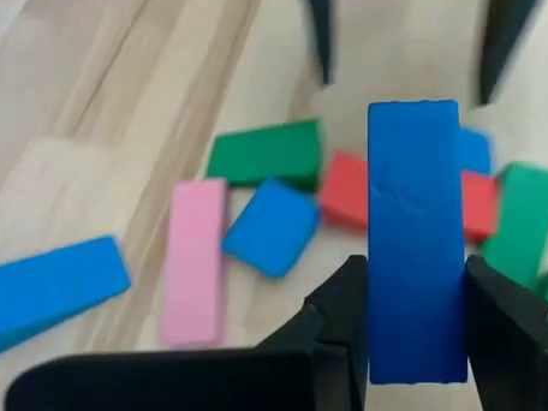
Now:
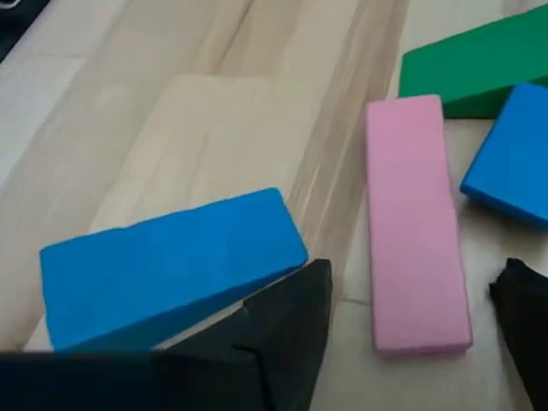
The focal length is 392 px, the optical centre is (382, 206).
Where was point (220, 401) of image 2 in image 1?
on the gripper
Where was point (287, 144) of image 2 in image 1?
[124, 201]
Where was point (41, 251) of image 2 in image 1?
out of view
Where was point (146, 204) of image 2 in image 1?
[9, 242]
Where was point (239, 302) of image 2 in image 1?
[81, 313]
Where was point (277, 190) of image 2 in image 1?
[111, 237]
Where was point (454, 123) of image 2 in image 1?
[243, 189]
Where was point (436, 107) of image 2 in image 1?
[220, 189]
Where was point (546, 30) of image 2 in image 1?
[292, 144]
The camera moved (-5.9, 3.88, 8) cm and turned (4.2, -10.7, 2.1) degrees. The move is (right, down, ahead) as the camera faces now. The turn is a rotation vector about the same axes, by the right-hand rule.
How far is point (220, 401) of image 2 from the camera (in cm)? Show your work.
In image 1: it moves with the camera, so can't triangulate
Estimated depth ≈ 4.5 cm
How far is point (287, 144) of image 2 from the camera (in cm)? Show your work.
In image 1: (124, 201)
Lens distortion: small
Corrected for the turn = (124, 201) rotated by (-4.2, 10.7, -2.1) degrees = (218, 236)
Shift in y = 236 − 144 = 92 px
Pixels from centre = 236 − 206 = 30 px
Depth = (focal length × move down − pixels from centre × move ahead) / shift = (392 × 3.88 − 30 × 8) / 92 = (1520.96 − 240) / 92 = 1280.96 / 92 = 13.9 cm
